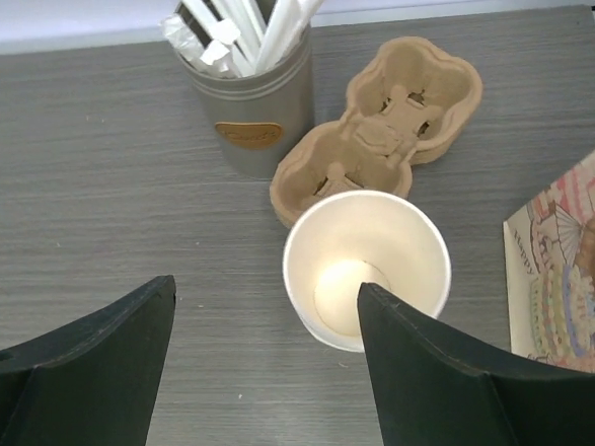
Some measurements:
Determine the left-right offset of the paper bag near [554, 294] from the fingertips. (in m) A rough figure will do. Something like 0.21 m to the right.
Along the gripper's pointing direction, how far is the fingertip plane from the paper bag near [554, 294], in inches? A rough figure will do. 3 in.
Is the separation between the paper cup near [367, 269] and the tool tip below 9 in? Yes.
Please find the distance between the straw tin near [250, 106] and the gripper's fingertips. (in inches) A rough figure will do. 8 in from the fingertips.
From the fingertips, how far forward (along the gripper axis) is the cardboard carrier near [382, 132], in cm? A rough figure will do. Approx. 20 cm.
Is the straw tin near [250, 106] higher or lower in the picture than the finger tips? The straw tin near [250, 106] is higher in the picture.
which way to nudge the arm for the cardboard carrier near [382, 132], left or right That's right.
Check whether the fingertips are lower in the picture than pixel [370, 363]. No.
